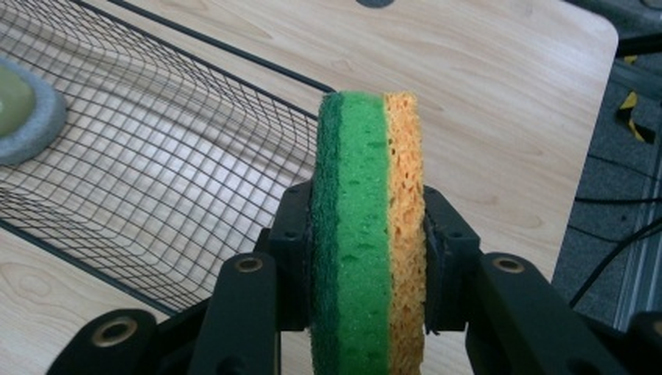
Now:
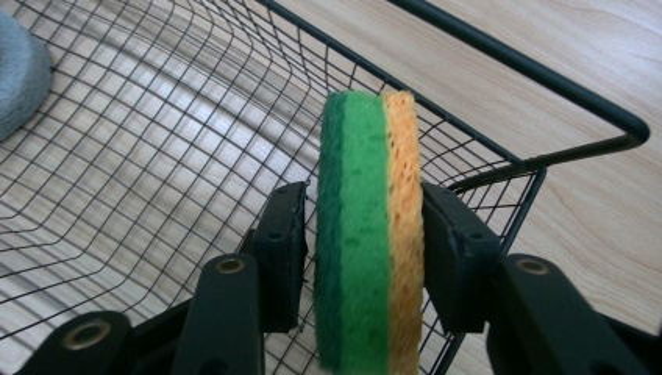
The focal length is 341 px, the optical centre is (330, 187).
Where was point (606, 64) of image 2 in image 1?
[434, 75]
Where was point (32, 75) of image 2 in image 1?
[55, 112]
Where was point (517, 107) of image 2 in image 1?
hidden
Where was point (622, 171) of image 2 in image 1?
[449, 141]
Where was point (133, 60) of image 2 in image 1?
[119, 99]
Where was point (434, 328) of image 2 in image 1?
hidden
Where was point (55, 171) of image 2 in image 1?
[69, 172]
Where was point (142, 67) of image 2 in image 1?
[126, 103]
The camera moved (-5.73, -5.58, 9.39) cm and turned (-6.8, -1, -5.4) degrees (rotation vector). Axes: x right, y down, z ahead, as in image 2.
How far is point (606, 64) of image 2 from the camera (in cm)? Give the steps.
Same point in image 1: (434, 75)
Lens distortion: small
With the camera's turn undone = (434, 75) rotated by (6.8, 1, 5.4) degrees = (458, 39)
Parallax in x = 458 - 606 = -148 px
Pixels from centre = 458 - 330 = 128 px
Depth = (focal length × move right - pixels from centre × move ahead) / parallax = (341 × (-5.73) - 128 × 9.39) / (-148) = (-1953.93 - 1201.92) / (-148) = -3155.85 / (-148) = 21.3 cm
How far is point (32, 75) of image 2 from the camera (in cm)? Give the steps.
Same point in image 1: (55, 112)
Lens distortion: small
With the camera's turn undone = (55, 112) rotated by (6.8, 1, 5.4) degrees = (65, 43)
Parallax in x = 65 - 32 = 33 px
Pixels from centre = 65 - 330 = -265 px
Depth = (focal length × move right - pixels from centre × move ahead) / parallax = (341 × (-5.73) - (-265) × 9.39) / 33 = (-1953.93 - (-2488.35)) / 33 = 534.42 / 33 = 16.2 cm
